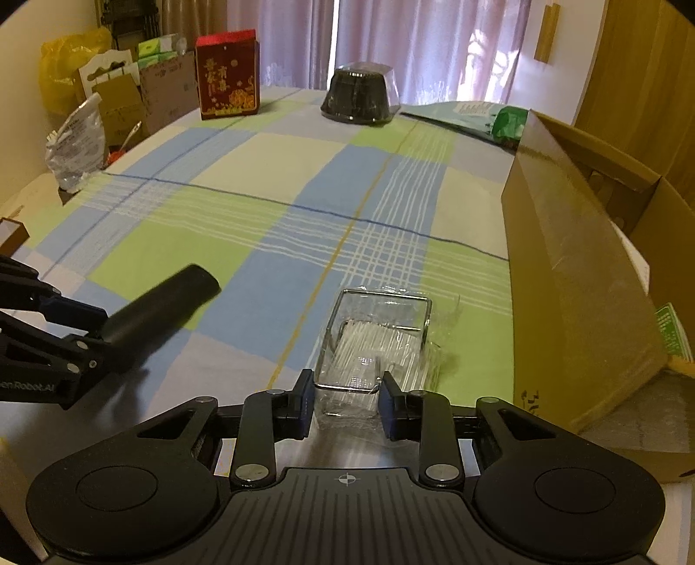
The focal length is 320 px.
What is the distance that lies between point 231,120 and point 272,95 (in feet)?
0.549

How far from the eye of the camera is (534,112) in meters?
0.272

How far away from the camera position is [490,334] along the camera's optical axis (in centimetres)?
23.2

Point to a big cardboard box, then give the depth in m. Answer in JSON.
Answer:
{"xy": [577, 270], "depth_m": 0.145}

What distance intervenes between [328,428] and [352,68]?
562 mm

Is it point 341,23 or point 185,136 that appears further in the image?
point 341,23

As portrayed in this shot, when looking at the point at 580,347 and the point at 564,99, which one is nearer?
the point at 580,347

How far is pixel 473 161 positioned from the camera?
0.435 metres

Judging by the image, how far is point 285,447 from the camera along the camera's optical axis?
0.168 metres

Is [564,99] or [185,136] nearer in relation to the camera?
[185,136]

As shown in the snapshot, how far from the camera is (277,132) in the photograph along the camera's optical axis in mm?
450

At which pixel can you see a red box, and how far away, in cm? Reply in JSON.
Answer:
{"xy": [227, 73], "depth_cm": 42.5}

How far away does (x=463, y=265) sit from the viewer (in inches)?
11.05

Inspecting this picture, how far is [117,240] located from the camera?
27.2 centimetres

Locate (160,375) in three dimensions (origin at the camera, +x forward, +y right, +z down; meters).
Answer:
(0.188, -0.125, 0.050)

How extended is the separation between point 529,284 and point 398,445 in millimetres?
153

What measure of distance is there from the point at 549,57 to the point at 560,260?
0.957 metres

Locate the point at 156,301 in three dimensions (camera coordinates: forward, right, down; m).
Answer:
(0.201, -0.135, 0.000)

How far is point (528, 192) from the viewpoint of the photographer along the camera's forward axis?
0.841ft
